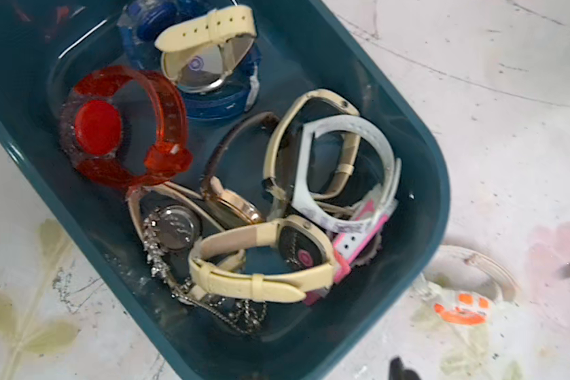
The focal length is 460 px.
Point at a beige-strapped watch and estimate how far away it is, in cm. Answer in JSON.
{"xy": [291, 234], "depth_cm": 24.5}
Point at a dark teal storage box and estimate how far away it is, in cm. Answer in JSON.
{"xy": [37, 30], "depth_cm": 26.2}
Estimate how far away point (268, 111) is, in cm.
29.7
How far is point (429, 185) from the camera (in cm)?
24.7
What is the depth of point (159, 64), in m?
0.279
